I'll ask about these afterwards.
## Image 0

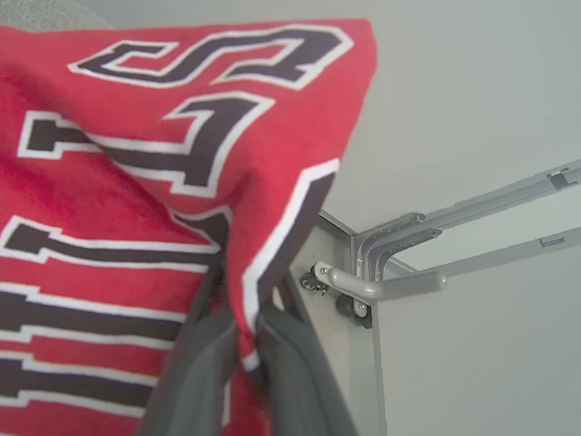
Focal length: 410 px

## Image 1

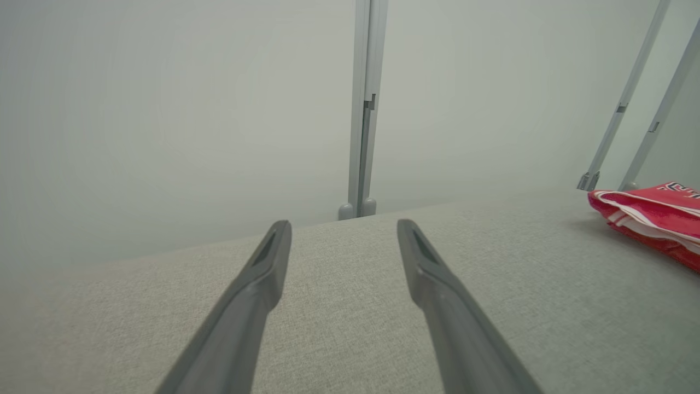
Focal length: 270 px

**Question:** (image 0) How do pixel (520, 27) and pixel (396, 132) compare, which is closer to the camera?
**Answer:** Pixel (520, 27).

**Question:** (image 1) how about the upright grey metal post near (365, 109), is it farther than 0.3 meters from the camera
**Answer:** Yes.

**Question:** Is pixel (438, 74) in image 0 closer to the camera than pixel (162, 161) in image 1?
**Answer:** No.

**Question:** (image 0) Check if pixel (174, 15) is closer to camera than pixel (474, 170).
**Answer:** Yes.

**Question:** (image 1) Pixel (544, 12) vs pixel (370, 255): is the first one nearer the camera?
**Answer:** No.

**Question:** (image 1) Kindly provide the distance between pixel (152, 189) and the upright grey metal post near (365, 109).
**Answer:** Approx. 0.460 meters.

